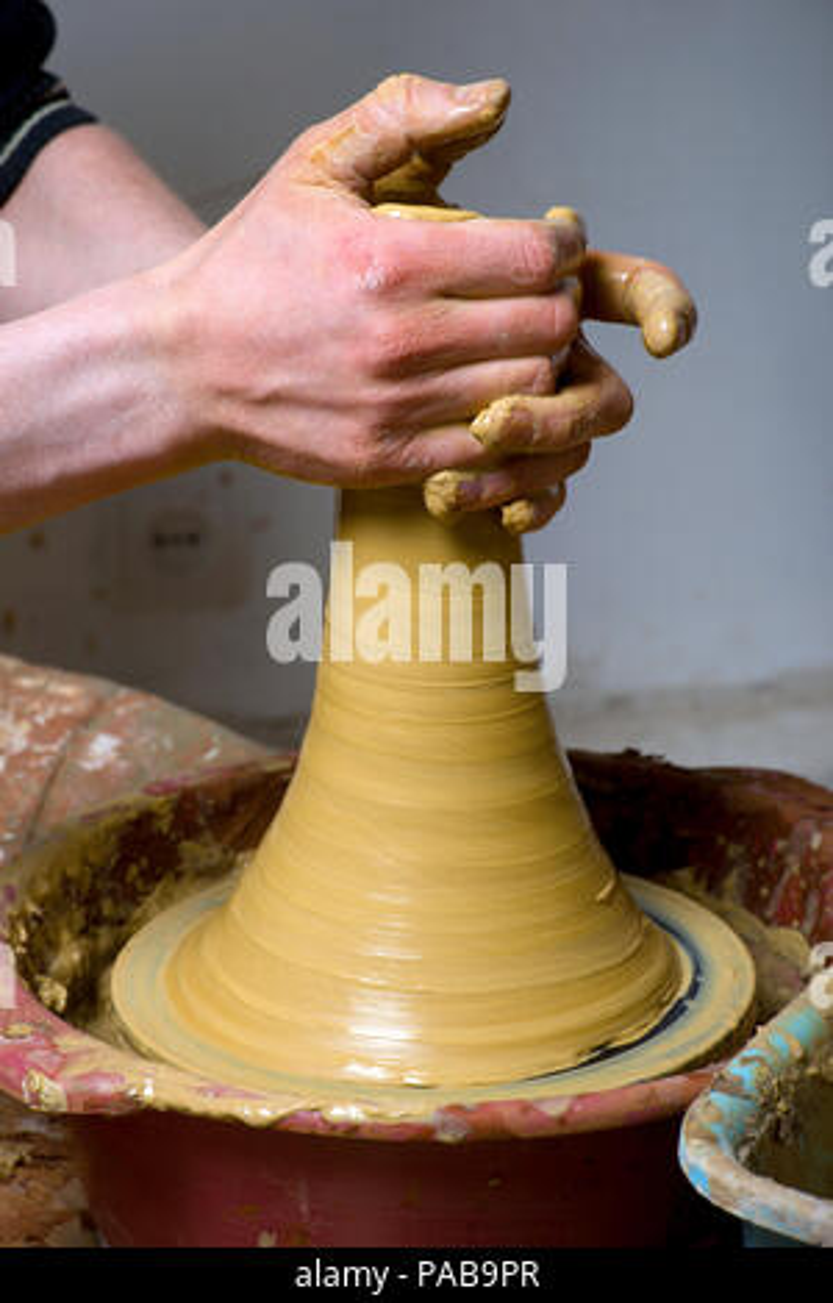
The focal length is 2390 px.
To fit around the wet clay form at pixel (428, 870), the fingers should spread 19.4 cm.
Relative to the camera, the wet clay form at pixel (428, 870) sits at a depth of 76.8 cm.
